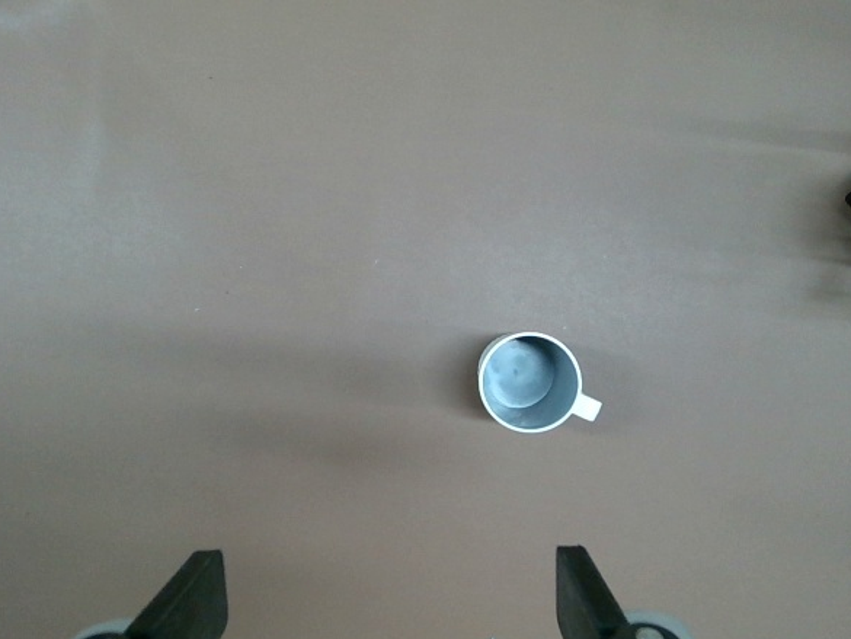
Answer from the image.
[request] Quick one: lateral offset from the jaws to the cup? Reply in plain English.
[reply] 0.11 m to the right, more or less.
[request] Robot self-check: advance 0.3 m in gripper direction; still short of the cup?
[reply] Yes.
